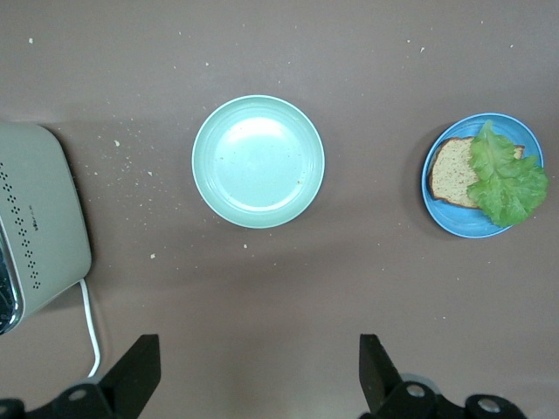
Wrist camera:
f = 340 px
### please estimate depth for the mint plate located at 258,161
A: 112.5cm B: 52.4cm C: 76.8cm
B

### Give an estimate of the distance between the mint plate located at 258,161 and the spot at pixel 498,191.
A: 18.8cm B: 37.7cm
B

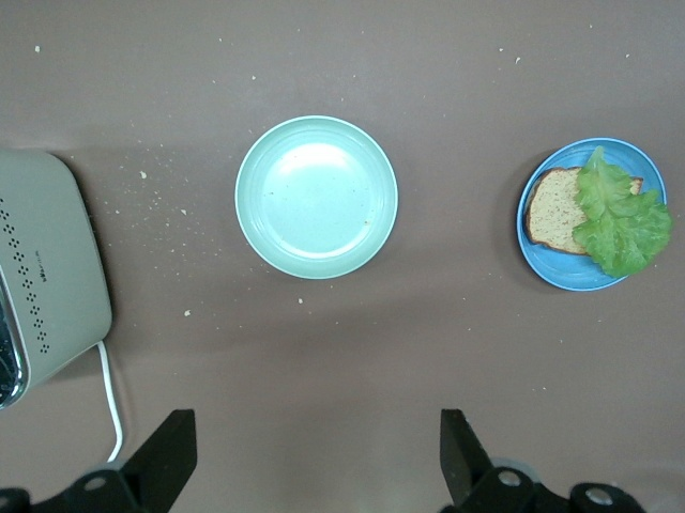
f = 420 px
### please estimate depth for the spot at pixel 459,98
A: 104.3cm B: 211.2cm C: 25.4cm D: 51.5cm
D

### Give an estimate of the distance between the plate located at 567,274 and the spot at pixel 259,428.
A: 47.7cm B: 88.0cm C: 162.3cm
A

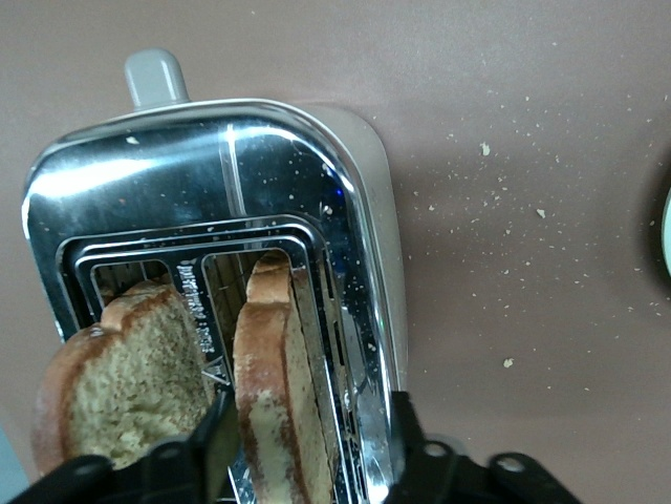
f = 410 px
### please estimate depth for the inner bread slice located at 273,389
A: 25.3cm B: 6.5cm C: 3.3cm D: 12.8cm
D

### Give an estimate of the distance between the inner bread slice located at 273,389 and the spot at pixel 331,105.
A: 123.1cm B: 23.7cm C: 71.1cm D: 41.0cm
B

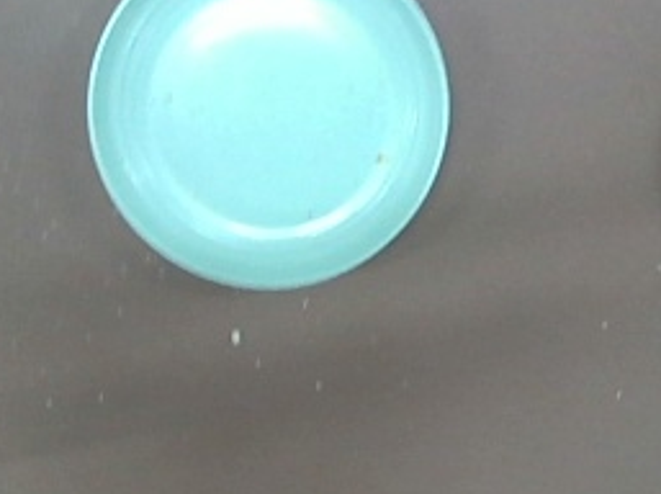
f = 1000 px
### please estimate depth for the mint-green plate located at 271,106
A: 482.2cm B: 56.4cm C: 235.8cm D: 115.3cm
B

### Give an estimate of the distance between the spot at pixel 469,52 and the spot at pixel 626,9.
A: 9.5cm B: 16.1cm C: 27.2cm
A

